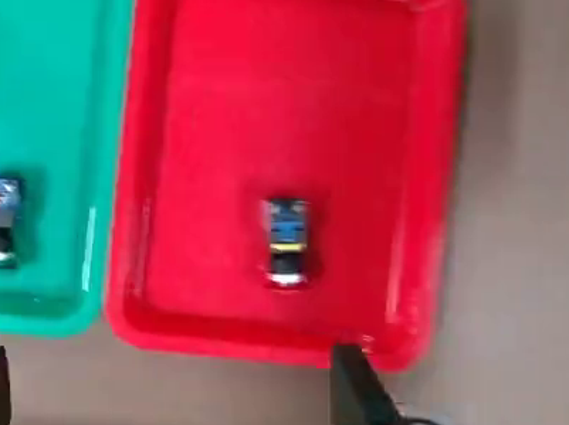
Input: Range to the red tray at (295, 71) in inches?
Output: 18.3 in
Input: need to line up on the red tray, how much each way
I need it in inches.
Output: 3.3 in to the right, 3.5 in up
